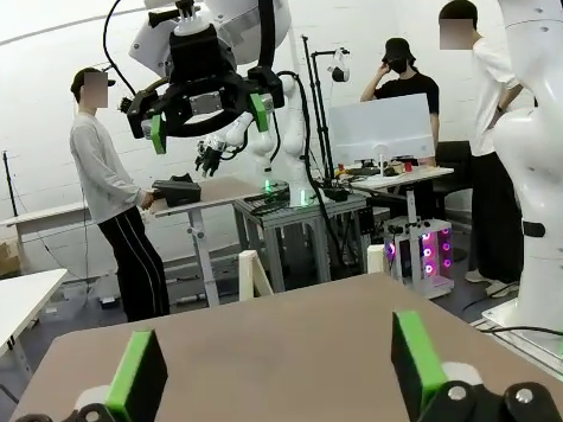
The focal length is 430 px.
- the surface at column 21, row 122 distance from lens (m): 3.43
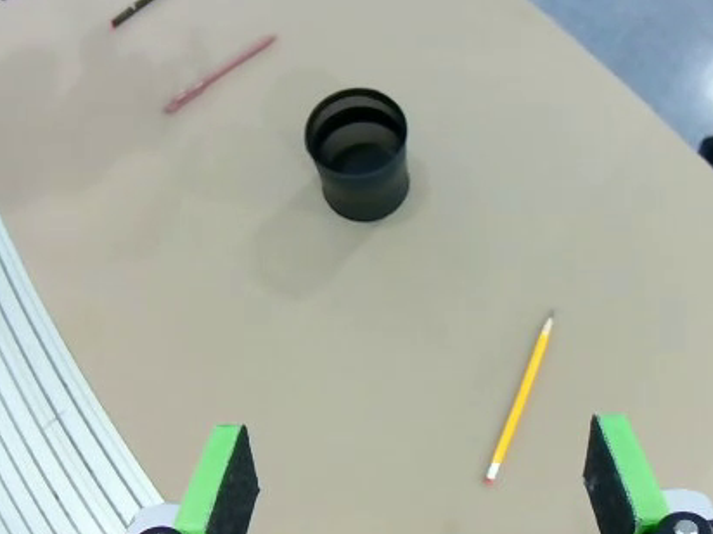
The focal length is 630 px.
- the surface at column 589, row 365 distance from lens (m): 0.51
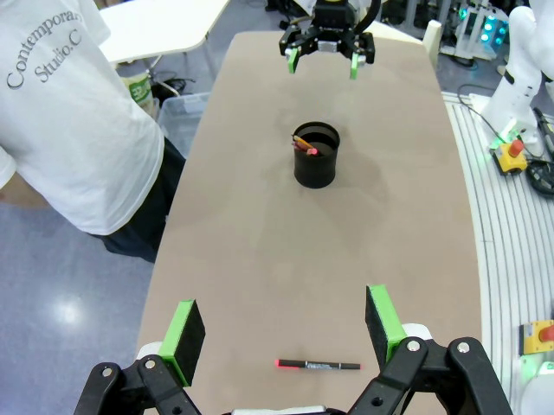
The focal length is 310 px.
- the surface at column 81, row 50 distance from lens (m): 0.47
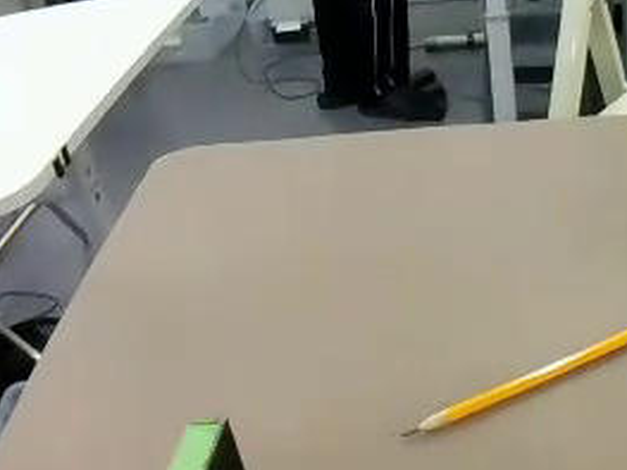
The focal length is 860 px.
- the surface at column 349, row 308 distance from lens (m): 0.51
